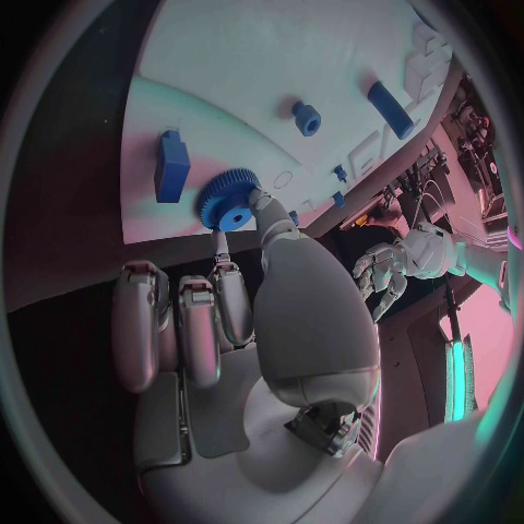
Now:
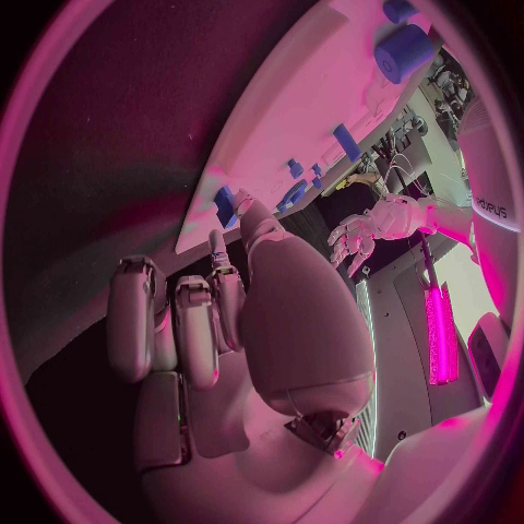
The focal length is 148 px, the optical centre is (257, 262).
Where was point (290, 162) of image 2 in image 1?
[296, 105]
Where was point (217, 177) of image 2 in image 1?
[153, 108]
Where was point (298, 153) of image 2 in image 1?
[311, 98]
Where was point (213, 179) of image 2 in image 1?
[144, 110]
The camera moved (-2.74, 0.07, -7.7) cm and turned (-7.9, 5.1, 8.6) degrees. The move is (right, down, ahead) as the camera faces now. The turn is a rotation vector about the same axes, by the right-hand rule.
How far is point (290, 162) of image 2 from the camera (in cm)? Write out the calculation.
Match in image 1: (296, 105)
Lens distortion: too large to triangulate
Estimated depth ≈ 13.1 cm
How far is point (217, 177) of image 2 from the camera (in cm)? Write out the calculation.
Match in image 1: (153, 108)
Lens distortion: too large to triangulate
Estimated depth ≈ 10.7 cm
